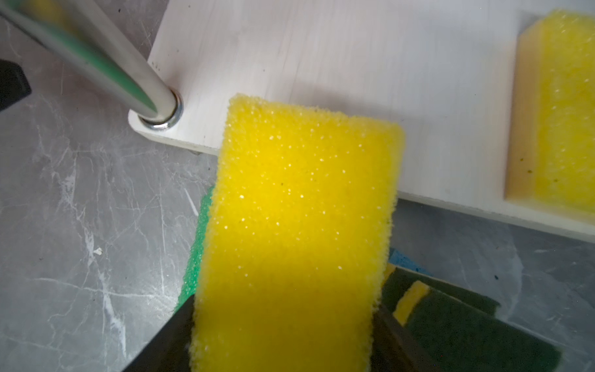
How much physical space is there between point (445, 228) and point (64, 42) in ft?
0.88

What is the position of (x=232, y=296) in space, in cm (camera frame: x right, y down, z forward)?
(-2.4, 3.7, 8.0)

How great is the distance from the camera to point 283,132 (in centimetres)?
8.2

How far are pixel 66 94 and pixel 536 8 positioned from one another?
416 millimetres

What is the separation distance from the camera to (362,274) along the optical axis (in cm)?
8.3

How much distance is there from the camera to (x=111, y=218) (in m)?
0.20

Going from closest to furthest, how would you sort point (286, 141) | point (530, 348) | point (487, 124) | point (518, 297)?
point (286, 141)
point (530, 348)
point (487, 124)
point (518, 297)

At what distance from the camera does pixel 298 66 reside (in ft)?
0.50

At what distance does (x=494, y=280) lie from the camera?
0.20 meters

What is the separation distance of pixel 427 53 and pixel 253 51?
12.3cm

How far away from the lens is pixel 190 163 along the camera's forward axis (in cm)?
20.6

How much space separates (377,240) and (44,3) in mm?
137

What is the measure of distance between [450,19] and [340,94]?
0.10 meters

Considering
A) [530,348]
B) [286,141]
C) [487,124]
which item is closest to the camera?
[286,141]

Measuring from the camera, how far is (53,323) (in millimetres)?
181

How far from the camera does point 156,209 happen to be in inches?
7.81

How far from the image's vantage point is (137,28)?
22.6cm

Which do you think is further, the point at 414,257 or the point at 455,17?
the point at 414,257

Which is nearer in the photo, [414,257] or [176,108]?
[176,108]

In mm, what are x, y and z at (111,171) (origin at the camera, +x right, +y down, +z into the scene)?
(-178, -13, 202)

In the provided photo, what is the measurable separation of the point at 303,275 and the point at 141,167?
201 millimetres

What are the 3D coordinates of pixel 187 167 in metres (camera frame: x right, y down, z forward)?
(-0.106, -0.017, 0.205)
